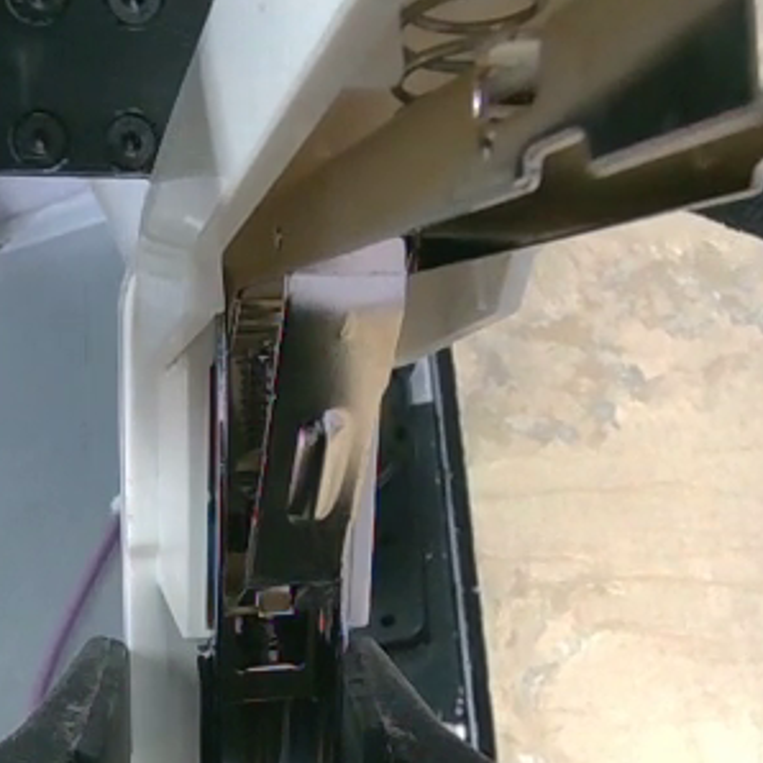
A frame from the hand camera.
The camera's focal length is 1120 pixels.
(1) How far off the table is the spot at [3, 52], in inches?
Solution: 13 inches
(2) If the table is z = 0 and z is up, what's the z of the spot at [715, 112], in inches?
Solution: 13 inches
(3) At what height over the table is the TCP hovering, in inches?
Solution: 10 inches
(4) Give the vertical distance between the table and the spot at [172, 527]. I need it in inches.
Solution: 11 inches
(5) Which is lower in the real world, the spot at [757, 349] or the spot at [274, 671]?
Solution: The spot at [757, 349]
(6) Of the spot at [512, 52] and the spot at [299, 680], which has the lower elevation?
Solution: The spot at [299, 680]
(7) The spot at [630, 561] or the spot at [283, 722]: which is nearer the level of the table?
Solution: The spot at [630, 561]
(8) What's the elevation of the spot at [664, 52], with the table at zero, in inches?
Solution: 13 inches
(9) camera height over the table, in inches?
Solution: 15 inches
